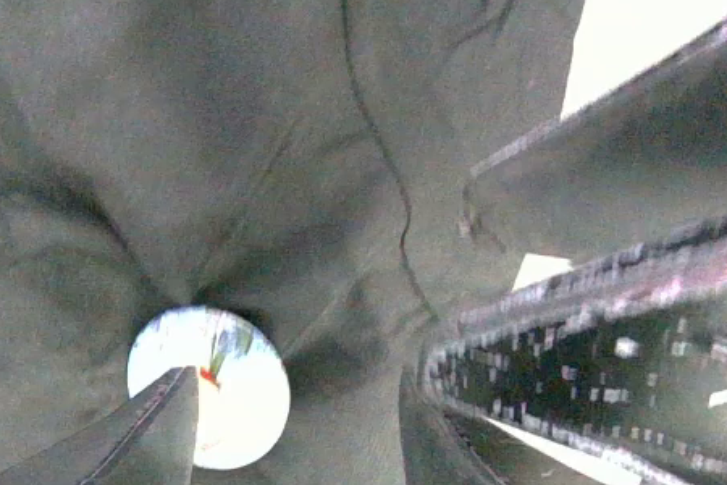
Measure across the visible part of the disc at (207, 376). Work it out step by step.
True span ≈ 4.6 cm
Edge pixels: (153, 319), (272, 445)
Apparent span = √((272 - 153)² + (445 - 319)²) = 173 px
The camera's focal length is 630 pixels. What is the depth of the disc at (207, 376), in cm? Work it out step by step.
Distance = focal length · true span / apparent span = 630 · 4.6 / 173 = 16.8 cm
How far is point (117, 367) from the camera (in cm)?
16.1
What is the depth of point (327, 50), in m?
0.133
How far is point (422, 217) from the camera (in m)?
0.167
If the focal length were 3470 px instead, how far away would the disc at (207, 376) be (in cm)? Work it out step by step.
Distance = focal length · true span / apparent span = 3470 · 4.6 / 173 = 92.3 cm
